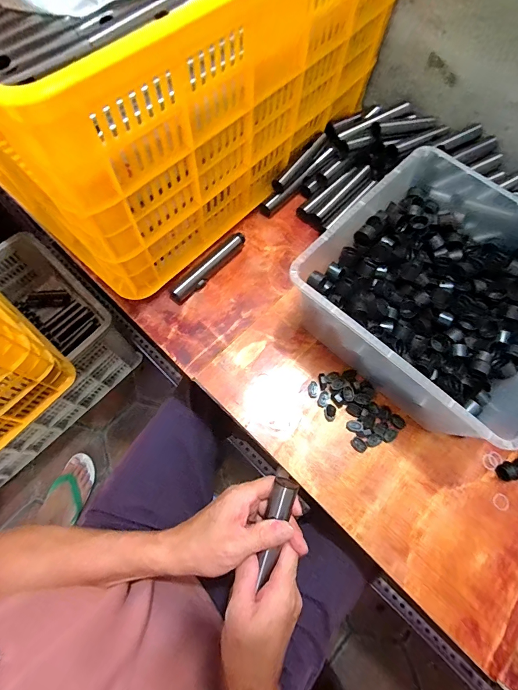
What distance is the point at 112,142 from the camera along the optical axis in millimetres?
321

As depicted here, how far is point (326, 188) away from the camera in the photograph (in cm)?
58.6

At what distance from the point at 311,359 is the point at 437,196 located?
1.017 feet

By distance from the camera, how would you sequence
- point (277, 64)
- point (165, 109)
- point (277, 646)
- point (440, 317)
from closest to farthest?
point (277, 646)
point (165, 109)
point (277, 64)
point (440, 317)

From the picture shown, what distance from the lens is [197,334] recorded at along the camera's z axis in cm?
52.2

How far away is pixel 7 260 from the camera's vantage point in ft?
3.283

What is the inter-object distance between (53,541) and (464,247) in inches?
24.55

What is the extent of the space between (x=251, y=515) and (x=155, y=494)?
11.24 inches

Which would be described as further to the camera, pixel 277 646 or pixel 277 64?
pixel 277 64

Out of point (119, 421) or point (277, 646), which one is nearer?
point (277, 646)

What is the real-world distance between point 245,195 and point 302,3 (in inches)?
9.31

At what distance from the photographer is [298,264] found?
1.319 ft

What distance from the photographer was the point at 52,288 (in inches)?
43.78

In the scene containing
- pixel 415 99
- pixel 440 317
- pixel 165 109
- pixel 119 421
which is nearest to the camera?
pixel 165 109

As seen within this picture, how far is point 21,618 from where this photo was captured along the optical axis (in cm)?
26.0

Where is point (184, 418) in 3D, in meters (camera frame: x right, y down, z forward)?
(-0.134, 0.133, 0.620)

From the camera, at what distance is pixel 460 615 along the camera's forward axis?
400 mm

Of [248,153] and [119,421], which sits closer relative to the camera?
[248,153]

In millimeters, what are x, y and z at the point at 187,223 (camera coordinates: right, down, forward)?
(-103, -174, 495)

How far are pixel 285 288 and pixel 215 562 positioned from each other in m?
0.386

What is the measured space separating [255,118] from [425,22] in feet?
1.069

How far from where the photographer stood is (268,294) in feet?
1.807

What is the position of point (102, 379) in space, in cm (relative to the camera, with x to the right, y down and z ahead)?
(-48.5, 10.5, 106.3)
